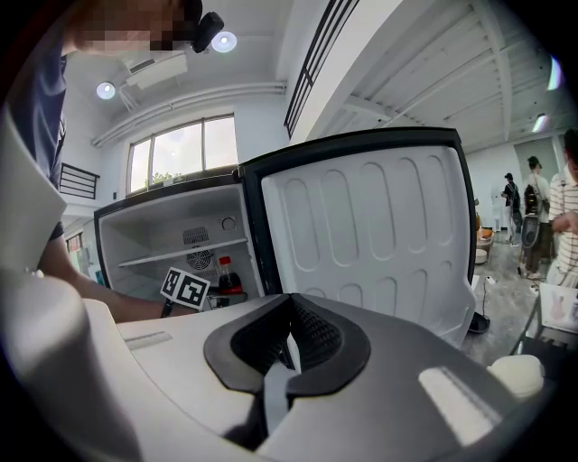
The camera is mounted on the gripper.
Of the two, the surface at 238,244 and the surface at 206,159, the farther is the surface at 206,159.
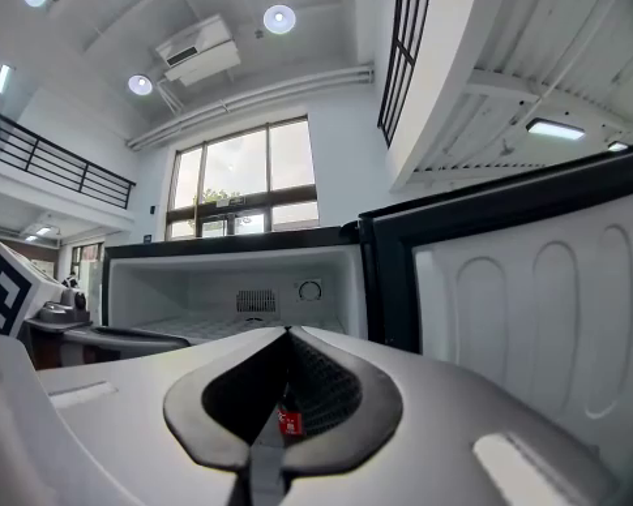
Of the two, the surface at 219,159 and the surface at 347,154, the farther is the surface at 219,159.
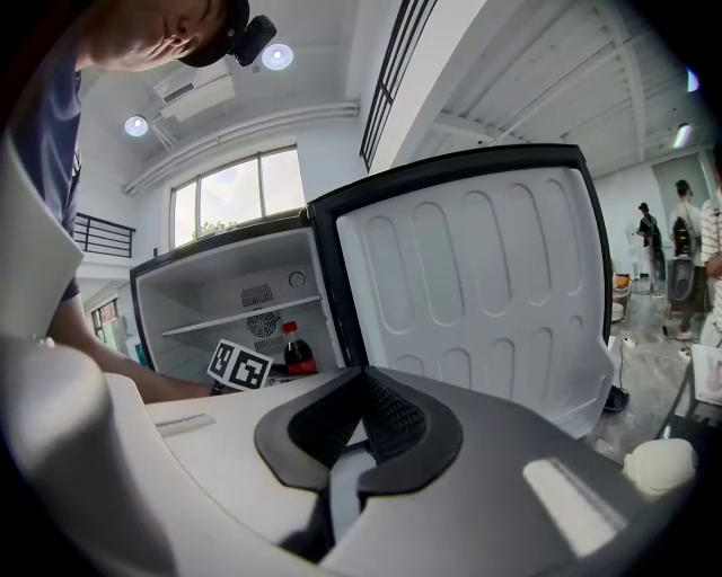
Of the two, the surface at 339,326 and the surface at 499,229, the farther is the surface at 339,326.
